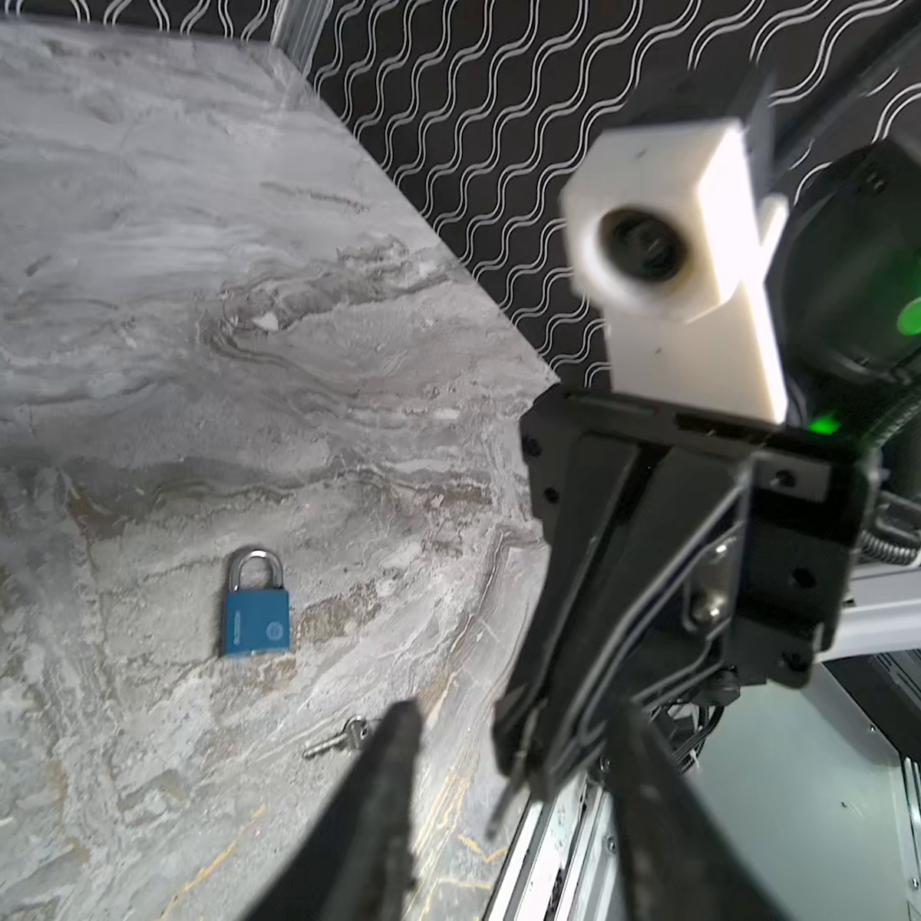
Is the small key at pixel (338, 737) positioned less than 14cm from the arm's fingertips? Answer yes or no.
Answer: No.
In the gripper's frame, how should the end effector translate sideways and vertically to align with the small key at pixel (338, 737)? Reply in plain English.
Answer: The in-plane displacement from the gripper axis to the small key at pixel (338, 737) amounts to 0.109m left and 0.217m down.
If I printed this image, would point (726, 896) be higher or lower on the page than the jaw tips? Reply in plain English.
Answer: In the image, point (726, 896) appears lower than the jaw tips.
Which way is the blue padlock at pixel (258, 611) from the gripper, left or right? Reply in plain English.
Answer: The blue padlock at pixel (258, 611) is positioned to the gripper's left.
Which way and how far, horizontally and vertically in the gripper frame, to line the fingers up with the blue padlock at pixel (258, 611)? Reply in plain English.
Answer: The alignment correction needed for the blue padlock at pixel (258, 611) in the end effector's frame is 0.156m left and 0.147m down.
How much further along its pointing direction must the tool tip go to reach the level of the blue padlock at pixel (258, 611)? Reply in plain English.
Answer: Moving straight along its axis, the tool tip reaches the level of the blue padlock at pixel (258, 611) after 0.178m.
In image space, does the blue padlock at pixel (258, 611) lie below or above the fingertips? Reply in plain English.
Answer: In the frame, the blue padlock at pixel (258, 611) is above the fingertips.
